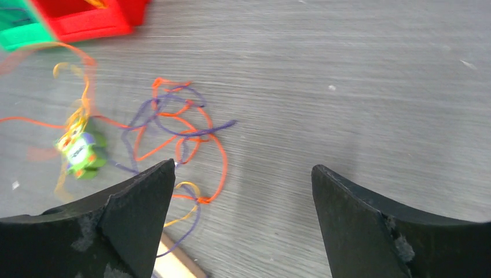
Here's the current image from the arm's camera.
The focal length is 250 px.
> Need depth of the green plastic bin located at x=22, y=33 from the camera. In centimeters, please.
33.0cm.
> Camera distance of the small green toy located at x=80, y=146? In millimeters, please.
294mm.
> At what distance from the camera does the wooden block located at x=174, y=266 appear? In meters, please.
0.233m.
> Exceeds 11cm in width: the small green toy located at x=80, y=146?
No.
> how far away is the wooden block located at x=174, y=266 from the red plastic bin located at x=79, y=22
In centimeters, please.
29.2cm.
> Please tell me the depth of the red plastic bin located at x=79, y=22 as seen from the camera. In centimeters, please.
29.1cm.
